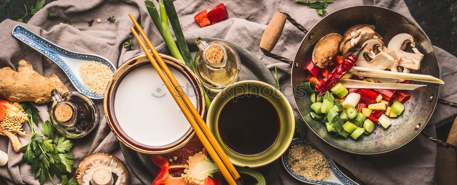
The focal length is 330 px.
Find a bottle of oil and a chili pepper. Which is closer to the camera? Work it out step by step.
Bottle of oil: pixel (216, 64), depth: about 34.9 cm
Chili pepper: pixel (337, 73), depth: about 38.7 cm
Comparison: 34.9 < 38.7
Closer: bottle of oil
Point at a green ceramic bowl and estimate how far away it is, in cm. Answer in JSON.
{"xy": [274, 101], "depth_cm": 35.5}
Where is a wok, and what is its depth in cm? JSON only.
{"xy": [387, 31], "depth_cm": 41.4}
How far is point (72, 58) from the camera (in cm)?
44.0
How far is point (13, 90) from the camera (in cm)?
41.0
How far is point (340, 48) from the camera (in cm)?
40.6
